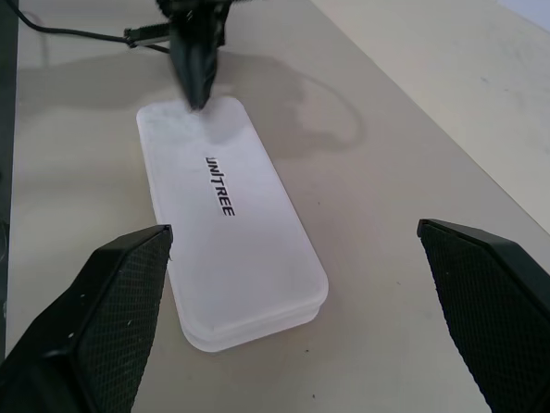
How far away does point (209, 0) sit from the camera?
0.246 metres

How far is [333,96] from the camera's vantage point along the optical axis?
0.365m

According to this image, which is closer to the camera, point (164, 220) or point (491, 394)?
point (491, 394)

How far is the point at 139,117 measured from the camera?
0.283 m

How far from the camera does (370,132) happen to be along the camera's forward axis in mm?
336

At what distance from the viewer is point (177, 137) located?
27.1 centimetres

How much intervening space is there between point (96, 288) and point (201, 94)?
0.681 feet

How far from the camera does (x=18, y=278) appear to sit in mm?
216

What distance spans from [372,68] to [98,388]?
433mm

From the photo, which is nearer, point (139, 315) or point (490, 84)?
point (139, 315)

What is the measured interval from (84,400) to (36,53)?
0.395m

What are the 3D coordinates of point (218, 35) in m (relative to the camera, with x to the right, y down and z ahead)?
(-0.041, -0.125, 0.262)

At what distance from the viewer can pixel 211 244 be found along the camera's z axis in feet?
0.741

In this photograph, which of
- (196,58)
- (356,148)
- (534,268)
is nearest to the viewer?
(534,268)

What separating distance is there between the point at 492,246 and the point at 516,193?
308mm

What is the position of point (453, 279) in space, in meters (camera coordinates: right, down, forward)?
(0.042, 0.017, 0.086)

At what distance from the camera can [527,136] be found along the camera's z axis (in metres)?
0.391

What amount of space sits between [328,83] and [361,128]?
73 millimetres

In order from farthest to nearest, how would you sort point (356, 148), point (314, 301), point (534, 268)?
point (356, 148) → point (314, 301) → point (534, 268)

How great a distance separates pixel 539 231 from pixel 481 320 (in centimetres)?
28.8

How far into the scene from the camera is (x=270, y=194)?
0.249 metres

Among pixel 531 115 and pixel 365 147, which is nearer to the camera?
pixel 365 147

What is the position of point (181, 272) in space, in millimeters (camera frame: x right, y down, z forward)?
(-55, 39, 213)
